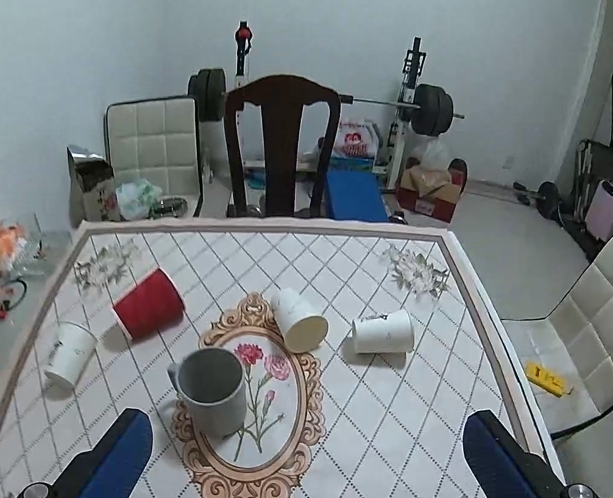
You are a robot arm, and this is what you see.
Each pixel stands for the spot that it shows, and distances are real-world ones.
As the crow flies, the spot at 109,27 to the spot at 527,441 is 190 cm.
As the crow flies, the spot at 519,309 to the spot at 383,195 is 114 cm.
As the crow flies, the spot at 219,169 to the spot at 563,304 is 222 cm.
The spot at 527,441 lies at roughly 46 cm from the camera.
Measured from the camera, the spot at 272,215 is 149 cm away.
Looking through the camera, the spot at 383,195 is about 246 cm away.
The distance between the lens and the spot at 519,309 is 175 cm.
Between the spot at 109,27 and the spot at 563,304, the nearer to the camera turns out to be the spot at 563,304.
